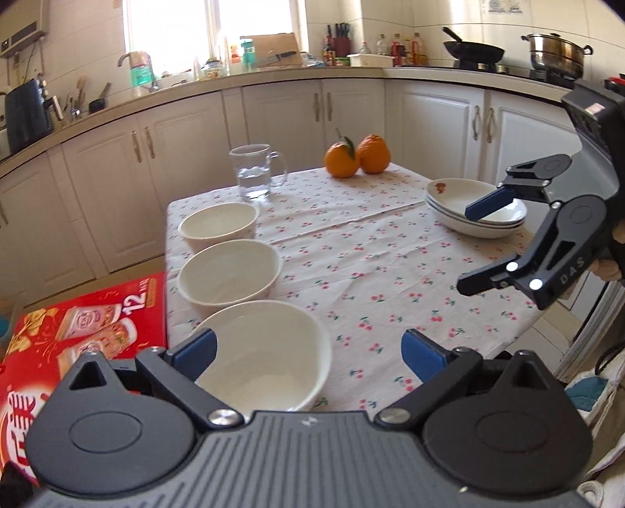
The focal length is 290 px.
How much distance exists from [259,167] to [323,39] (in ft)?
5.120

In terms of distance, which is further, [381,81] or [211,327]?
[381,81]

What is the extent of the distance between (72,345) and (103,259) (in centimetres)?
108.0

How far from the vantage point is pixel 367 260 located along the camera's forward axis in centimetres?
36.9

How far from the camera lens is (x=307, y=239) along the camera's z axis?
1.374 feet

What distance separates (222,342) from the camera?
0.734 ft

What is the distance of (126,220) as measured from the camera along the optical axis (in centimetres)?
111.9

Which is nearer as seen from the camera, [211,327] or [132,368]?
[132,368]

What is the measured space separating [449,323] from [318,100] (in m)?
1.270

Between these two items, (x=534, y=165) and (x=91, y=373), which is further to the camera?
(x=534, y=165)

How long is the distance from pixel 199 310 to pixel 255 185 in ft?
1.152

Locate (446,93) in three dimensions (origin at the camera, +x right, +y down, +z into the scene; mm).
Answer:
(576, -714, 978)

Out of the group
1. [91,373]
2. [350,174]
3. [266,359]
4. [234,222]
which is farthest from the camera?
[350,174]

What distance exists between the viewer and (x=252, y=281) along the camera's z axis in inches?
12.78

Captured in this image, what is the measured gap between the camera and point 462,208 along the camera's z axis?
18.29 inches

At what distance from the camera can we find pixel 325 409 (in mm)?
206

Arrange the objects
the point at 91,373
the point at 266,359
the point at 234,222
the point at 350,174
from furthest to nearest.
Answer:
the point at 350,174
the point at 234,222
the point at 266,359
the point at 91,373

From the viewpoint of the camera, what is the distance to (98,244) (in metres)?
1.099

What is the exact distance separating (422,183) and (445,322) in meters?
0.415

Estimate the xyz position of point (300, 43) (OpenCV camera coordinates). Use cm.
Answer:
(-6.2, -139.2, 146.9)

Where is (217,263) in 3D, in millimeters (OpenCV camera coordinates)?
(-104, 0, 316)

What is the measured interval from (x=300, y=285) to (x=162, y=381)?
26.5 cm

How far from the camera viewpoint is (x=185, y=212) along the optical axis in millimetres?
537
